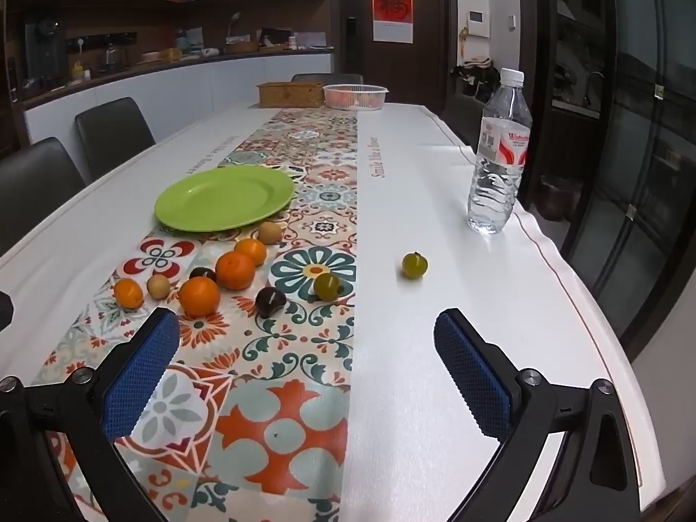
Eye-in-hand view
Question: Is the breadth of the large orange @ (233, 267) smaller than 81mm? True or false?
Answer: true

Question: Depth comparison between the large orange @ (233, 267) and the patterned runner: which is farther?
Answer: the large orange

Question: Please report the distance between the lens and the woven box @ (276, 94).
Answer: 1179mm

